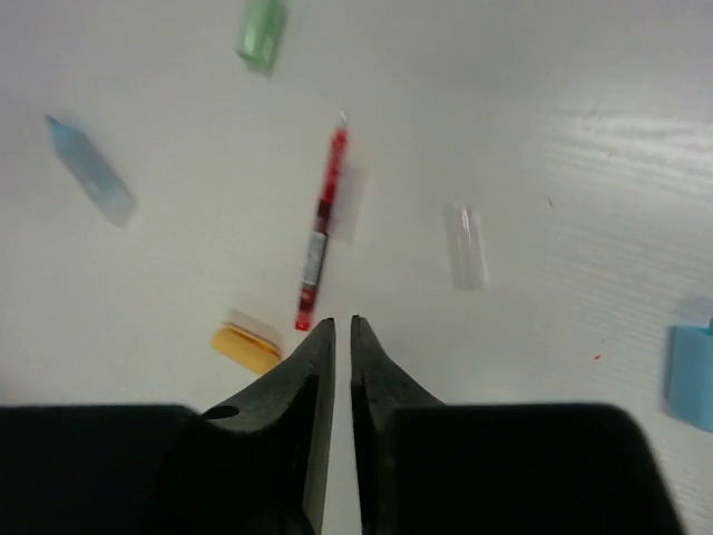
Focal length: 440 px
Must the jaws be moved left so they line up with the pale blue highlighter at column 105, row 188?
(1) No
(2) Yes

2

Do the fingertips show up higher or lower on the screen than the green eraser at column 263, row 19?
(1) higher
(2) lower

2

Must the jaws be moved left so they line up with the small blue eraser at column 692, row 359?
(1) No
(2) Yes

1

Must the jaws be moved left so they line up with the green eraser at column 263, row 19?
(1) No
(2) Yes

2

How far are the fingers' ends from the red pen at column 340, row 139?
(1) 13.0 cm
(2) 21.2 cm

1

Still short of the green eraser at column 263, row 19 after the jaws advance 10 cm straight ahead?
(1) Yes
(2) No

1

